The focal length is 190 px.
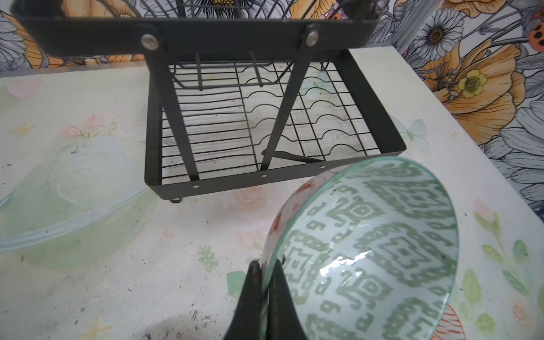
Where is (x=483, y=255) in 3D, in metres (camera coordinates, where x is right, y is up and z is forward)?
(0.389, -0.152, 0.339)

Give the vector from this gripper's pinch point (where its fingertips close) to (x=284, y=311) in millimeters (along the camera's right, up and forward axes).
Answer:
(7, 5, -31)

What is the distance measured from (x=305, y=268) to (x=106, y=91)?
1.506 feet

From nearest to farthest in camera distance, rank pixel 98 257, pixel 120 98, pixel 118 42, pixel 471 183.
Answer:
1. pixel 118 42
2. pixel 98 257
3. pixel 120 98
4. pixel 471 183

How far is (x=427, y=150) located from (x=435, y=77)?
301 millimetres

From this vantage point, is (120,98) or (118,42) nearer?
(118,42)

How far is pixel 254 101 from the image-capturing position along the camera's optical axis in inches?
15.24

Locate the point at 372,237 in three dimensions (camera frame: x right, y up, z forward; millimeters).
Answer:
(76, -49, 135)

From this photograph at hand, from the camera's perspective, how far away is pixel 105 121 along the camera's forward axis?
1.125 ft

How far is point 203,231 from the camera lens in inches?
11.35

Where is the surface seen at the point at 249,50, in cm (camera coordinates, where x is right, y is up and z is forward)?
(-1.0, 6.8, 12.3)

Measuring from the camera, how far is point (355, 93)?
0.42 m

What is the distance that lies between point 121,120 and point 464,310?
0.64 meters

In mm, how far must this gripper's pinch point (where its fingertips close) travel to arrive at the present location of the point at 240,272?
204

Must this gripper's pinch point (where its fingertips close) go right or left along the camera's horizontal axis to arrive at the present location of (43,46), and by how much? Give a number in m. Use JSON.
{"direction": "left", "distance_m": 0.112}

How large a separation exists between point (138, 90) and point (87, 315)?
34.7 centimetres

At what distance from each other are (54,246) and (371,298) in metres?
0.37

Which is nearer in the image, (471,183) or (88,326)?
(88,326)

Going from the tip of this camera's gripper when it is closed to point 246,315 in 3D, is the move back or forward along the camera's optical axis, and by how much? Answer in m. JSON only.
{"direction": "back", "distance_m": 0.032}

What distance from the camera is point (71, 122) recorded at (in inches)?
13.09

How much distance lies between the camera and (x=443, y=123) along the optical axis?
477 mm

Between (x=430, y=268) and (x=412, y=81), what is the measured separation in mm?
591

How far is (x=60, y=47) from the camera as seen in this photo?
0.320ft

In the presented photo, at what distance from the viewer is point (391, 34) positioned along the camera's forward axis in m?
0.62

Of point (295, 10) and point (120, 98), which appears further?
point (295, 10)

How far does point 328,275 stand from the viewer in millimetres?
136

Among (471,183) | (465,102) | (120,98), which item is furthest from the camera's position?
(465,102)
